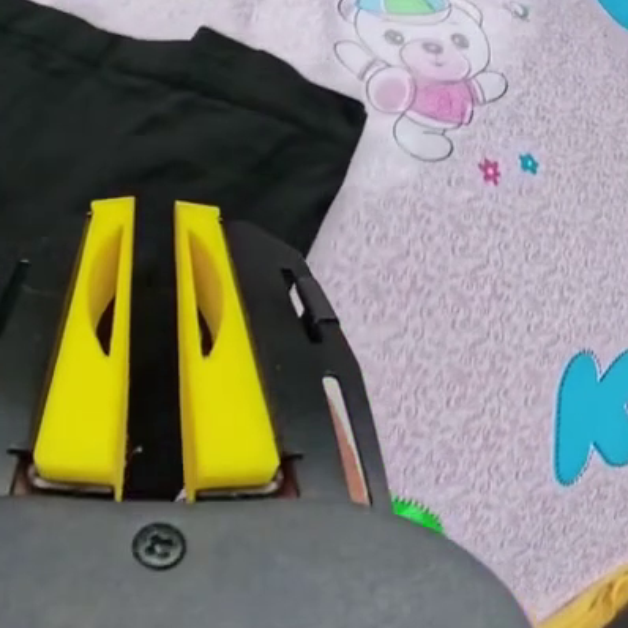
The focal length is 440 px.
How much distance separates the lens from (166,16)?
24.7 centimetres

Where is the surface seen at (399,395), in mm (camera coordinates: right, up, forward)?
(49, -46, 255)

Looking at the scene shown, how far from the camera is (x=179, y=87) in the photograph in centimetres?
22.5

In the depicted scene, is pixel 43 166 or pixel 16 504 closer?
pixel 16 504

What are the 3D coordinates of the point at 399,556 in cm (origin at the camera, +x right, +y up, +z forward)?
(1.3, -3.2, 5.7)

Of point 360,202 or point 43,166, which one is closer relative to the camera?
point 43,166

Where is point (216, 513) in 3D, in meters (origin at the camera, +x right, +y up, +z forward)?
(-0.011, -0.026, 0.054)

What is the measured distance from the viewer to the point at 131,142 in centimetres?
21.6

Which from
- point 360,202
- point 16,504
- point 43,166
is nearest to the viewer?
point 16,504

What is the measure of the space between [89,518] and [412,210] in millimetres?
252

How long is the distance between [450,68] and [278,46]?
0.128 m

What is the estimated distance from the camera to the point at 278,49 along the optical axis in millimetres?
262

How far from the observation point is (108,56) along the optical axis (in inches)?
8.70

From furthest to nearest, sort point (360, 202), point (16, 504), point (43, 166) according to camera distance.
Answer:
point (360, 202) > point (43, 166) > point (16, 504)

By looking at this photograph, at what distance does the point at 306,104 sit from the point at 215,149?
2.44 inches

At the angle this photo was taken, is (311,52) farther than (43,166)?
Yes

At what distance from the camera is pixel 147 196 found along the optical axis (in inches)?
8.47

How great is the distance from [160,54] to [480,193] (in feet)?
0.732

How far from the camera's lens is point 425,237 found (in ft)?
0.881

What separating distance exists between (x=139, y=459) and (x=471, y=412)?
0.608 feet

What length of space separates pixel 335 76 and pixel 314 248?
0.119 m

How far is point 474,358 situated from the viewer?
26.8cm

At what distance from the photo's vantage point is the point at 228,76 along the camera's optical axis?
0.230 meters
